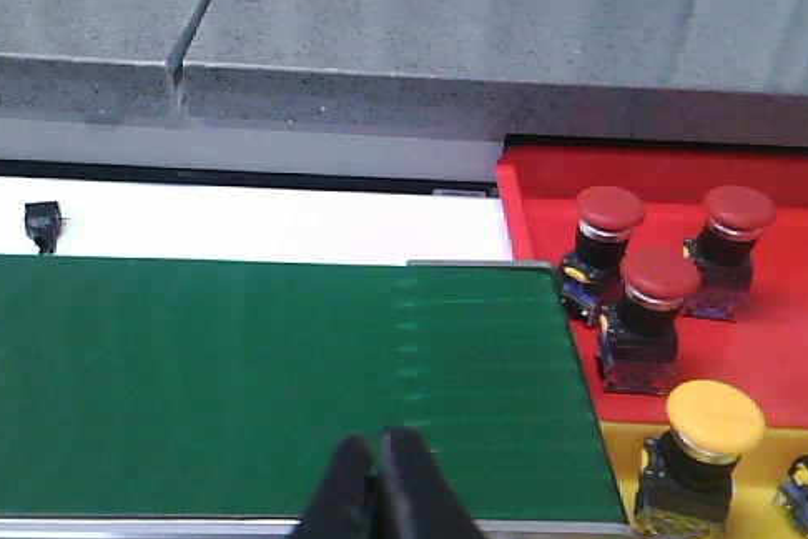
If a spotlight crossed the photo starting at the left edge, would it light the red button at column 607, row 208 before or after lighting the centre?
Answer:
after
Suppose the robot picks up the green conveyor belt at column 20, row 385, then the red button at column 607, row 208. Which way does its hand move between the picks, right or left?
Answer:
right
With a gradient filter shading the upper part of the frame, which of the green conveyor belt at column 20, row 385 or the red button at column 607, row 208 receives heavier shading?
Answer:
the red button
